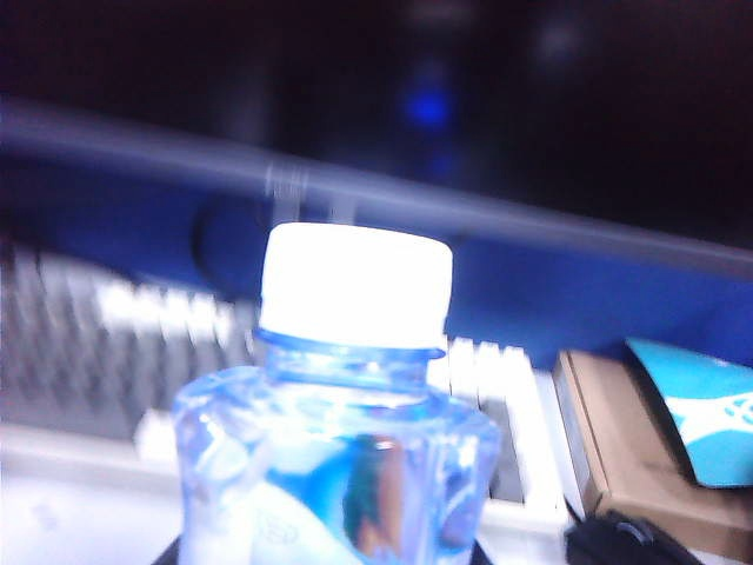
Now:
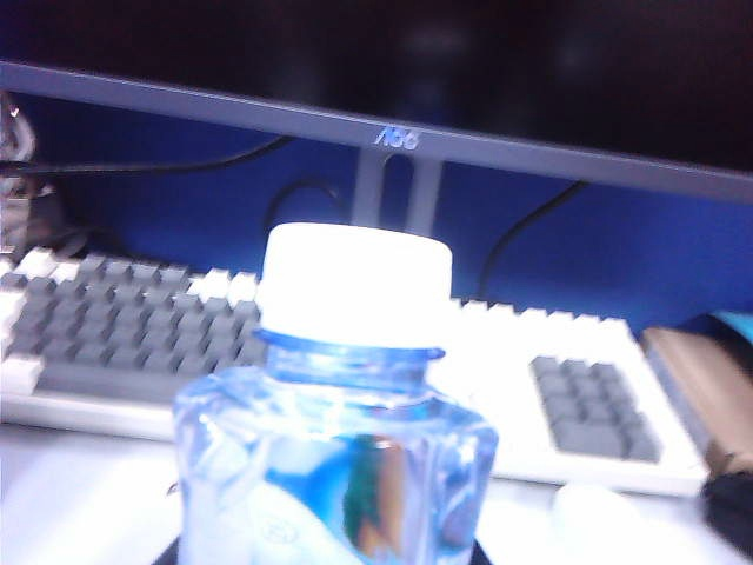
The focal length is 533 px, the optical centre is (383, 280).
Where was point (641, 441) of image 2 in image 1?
[512, 481]
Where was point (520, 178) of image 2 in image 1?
hidden
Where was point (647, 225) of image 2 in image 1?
[558, 255]
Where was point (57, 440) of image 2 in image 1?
out of view
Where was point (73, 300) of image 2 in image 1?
out of view
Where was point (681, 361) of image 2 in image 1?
[584, 390]
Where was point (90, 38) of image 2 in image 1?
out of view
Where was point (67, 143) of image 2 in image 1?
out of view
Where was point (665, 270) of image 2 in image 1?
[576, 298]
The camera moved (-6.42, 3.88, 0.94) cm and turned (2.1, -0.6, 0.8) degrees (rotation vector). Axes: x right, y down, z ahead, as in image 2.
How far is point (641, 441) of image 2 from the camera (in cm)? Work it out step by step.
In image 1: (512, 481)
Lens distortion: small
With the camera's turn undone = (512, 481) rotated by (-2.1, 0.6, -0.8) degrees = (523, 502)
Parallax in x = 523 - 641 = -118 px
Pixels from centre = 523 - 383 = 140 px
Depth = (focal length · move right - pixels from centre · move ahead) / parallax = (533 · (-6.42) - 140 · 0.94) / (-118) = (-3421.86 - 131.6) / (-118) = -3553.46 / (-118) = 30.1 cm
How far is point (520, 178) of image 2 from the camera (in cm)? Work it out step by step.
In image 1: hidden, so can't triangulate
Depth ≈ 43.3 cm
